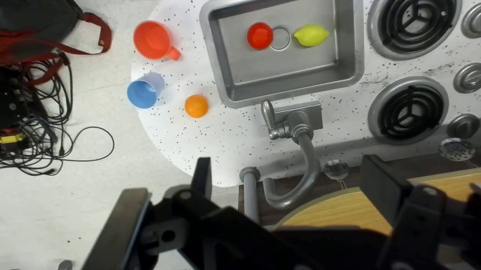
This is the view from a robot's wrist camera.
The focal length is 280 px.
the red-orange cup seen at <152, 40> aperture needed: 57 mm
Euclidean the red-orange cup seen at <152, 40>–the drain seen at <281, 40>: 226 mm
the orange ball seen at <196, 107> real width: 41 mm
